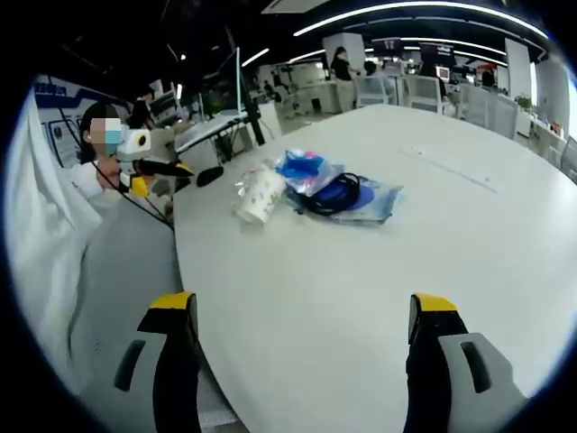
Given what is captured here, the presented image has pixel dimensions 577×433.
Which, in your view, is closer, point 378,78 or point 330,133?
point 330,133

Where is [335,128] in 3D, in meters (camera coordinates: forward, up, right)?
(0.684, 0.323, 0.147)

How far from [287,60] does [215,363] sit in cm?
587.3

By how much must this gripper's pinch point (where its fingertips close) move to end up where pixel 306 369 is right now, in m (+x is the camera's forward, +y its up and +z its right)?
(0.019, -0.108, -0.002)

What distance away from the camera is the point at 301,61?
4.06 m

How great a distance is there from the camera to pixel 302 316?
0.649 ft

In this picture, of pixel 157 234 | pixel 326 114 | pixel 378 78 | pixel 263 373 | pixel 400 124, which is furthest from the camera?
pixel 326 114

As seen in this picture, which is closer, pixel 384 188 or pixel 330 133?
pixel 384 188

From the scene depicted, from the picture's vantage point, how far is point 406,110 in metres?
0.78

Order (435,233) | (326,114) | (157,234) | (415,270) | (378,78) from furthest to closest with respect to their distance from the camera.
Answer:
(326,114) > (378,78) > (157,234) > (435,233) > (415,270)

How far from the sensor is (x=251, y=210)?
0.992 ft

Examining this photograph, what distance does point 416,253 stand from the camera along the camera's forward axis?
8.65 inches

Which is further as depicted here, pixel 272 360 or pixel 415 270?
pixel 415 270

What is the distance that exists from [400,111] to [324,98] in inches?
147.23

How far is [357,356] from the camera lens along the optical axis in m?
0.15

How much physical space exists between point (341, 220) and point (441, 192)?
0.699 ft

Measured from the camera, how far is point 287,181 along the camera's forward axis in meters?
0.37

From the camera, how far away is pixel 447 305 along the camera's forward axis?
68 mm

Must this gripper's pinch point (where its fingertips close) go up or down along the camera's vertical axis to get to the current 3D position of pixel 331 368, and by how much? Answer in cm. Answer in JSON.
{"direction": "down", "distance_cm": 10.4}

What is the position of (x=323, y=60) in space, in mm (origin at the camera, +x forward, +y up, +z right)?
(3966, 4105, 685)

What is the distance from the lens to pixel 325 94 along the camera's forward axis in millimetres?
3724

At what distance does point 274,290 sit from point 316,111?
481.5 cm

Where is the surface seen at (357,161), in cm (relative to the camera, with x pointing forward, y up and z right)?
(44.5, 12.5, 14.7)

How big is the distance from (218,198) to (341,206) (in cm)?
31.8

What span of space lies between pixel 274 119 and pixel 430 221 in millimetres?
2095

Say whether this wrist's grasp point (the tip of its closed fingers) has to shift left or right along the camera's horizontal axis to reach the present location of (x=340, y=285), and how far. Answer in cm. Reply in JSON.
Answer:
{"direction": "right", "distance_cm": 4.1}

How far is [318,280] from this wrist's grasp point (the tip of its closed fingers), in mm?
110
